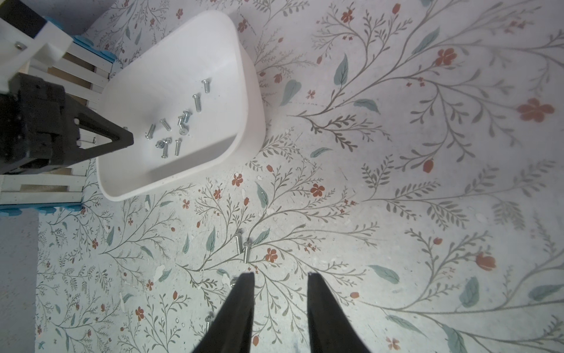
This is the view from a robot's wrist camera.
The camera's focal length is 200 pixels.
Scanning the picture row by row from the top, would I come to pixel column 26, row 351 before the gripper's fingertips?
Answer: no
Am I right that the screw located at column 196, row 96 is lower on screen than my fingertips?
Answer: no
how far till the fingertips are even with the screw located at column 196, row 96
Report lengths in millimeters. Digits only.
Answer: 241
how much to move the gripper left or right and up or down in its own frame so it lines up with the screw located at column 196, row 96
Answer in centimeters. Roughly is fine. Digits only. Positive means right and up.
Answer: -12, 5
